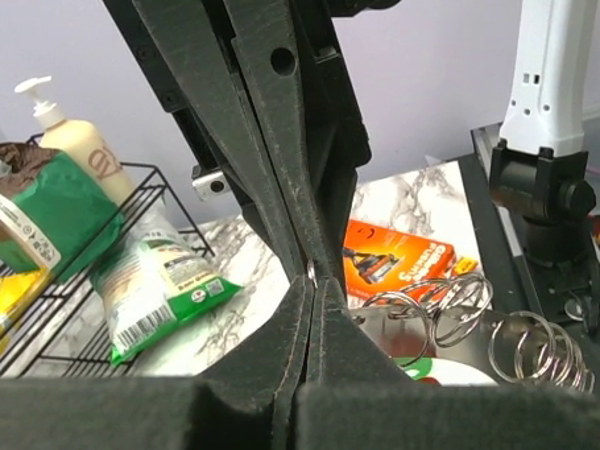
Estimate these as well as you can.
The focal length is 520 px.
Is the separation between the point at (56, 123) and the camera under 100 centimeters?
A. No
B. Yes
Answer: B
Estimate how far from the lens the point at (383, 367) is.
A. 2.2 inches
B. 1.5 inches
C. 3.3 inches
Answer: C
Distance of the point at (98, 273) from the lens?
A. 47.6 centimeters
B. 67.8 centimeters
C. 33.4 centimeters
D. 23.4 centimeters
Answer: B
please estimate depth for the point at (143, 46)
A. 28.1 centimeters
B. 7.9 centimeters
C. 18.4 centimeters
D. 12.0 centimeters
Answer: C
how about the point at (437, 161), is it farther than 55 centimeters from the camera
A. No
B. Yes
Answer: B
